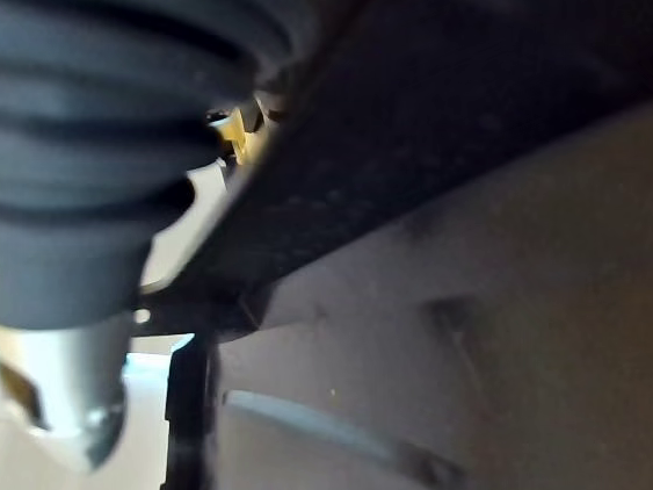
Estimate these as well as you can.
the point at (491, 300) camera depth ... 2.9 inches.
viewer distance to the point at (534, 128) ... 2.6 inches.
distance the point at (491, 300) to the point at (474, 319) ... 0.2 inches.
